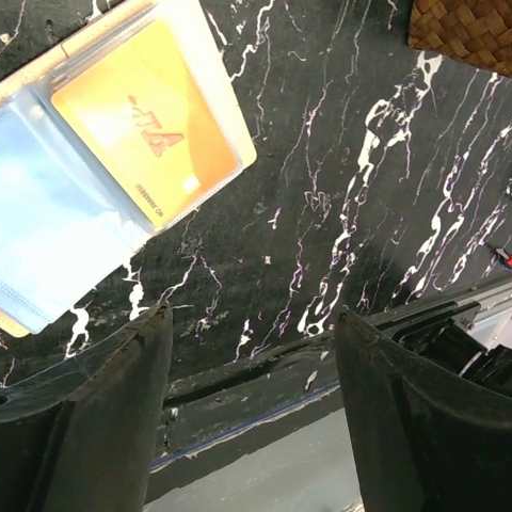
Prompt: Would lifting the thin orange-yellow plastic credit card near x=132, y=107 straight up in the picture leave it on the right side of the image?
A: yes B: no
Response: B

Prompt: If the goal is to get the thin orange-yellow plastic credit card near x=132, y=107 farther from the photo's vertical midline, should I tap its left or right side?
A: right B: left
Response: A

